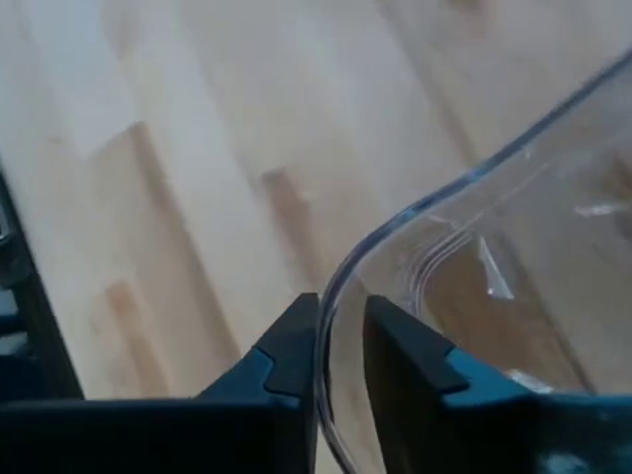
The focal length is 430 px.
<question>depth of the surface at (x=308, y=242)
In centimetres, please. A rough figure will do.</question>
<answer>19cm or so.</answer>
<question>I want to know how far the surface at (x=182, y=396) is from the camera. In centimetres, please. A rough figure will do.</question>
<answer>About 21cm from the camera.</answer>
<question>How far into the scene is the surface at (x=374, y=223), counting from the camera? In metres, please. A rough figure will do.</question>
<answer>The depth is 0.18m.</answer>
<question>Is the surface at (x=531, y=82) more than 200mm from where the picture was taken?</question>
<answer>no</answer>
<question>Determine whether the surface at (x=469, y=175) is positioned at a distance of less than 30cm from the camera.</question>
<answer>yes</answer>
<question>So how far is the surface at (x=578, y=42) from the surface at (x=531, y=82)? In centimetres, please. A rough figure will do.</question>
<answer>The distance is about 2cm.</answer>
